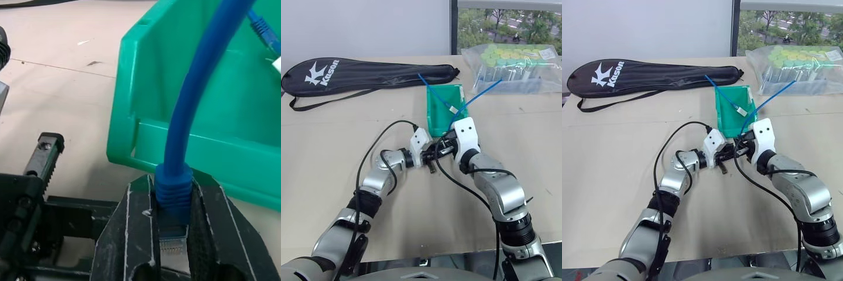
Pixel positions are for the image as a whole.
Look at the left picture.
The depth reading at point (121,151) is 136 mm.
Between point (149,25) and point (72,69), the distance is 182 mm.
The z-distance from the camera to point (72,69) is 305 mm.
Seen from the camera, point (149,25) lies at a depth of 143 mm.
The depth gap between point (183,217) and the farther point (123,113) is 53 mm.
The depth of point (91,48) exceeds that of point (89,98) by 69 mm.
